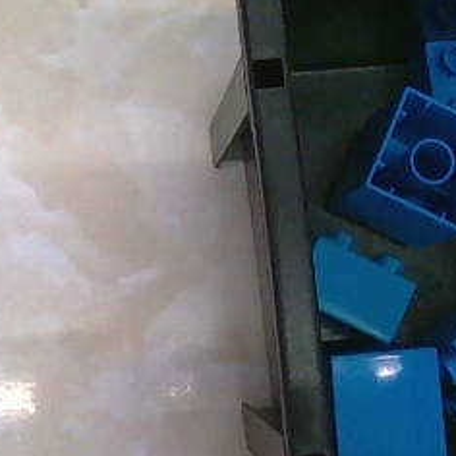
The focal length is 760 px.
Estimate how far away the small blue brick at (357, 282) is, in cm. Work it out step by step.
Real span: about 1.9 cm
Edges: (340, 319), (369, 260)
Span in the image = sqrt((369 - 340)^2 + (319 - 260)^2) = 66 px
Distance from the camera = focal length * real span / span in the image = 760 * 1.9 / 66 = 21.9 cm
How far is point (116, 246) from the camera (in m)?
0.246
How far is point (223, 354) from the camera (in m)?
0.246
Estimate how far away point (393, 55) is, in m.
0.248
